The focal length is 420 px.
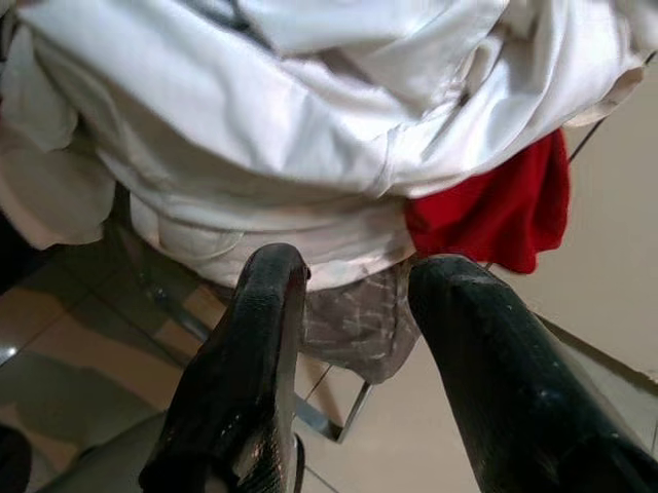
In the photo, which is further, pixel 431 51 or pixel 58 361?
pixel 58 361

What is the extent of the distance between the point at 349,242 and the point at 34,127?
0.207 metres

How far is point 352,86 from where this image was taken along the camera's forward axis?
0.577 feet

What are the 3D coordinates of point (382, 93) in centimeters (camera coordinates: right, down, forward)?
(2.2, -6.2, 17.3)

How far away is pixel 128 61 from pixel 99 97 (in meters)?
0.036

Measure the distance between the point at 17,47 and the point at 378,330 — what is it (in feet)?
0.991

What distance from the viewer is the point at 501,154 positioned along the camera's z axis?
17.5 cm

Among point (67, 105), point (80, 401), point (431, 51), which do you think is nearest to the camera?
point (431, 51)

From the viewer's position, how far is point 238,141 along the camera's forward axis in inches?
7.47

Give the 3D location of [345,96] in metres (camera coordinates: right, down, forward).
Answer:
(0.007, -0.061, 0.174)

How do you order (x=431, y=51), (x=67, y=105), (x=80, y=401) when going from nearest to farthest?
(x=431, y=51) → (x=67, y=105) → (x=80, y=401)

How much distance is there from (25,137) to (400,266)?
276 mm

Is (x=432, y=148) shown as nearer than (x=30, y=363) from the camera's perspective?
Yes

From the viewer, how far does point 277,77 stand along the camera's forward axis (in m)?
0.177

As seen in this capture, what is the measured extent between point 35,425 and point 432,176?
952 mm

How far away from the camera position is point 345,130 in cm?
17.5

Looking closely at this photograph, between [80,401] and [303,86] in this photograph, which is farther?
[80,401]

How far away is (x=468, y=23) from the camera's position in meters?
0.163

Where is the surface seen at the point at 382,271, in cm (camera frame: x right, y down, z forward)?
(4.4, 2.5, 34.2)

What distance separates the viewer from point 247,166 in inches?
7.83

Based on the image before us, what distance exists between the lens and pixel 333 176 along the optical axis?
18.4cm

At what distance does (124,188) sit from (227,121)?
0.175 m

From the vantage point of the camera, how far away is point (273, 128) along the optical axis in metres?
0.181
